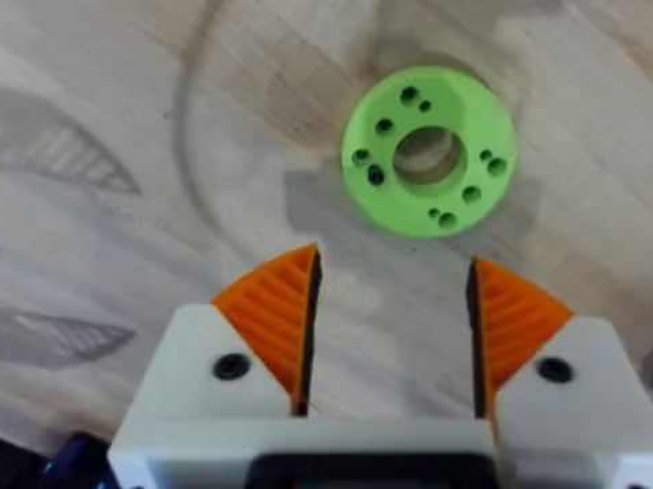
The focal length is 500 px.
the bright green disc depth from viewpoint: 9.3 in
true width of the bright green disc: 3.4 in
